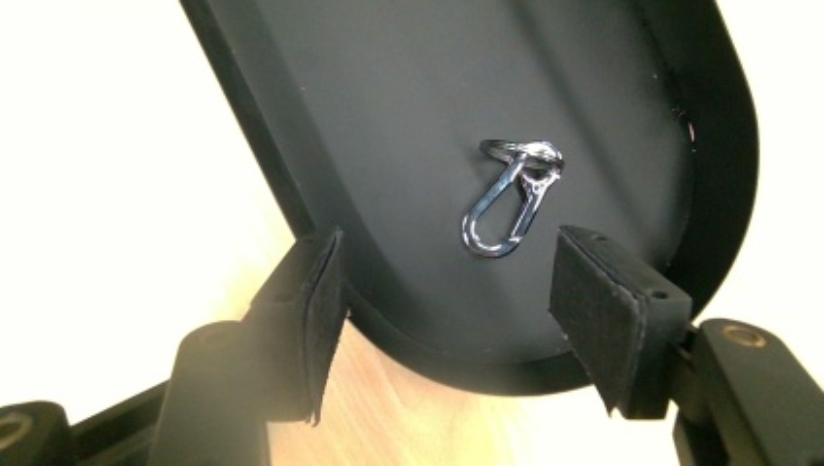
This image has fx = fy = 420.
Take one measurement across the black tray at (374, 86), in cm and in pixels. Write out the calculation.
True size ~ 16.3 cm
Edges: (276, 197), (753, 197)
Apparent size = 753 - 276 = 477 px
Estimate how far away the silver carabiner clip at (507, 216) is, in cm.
16.7
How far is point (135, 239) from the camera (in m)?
0.165
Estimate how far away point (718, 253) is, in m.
0.142
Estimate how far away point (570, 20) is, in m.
0.163
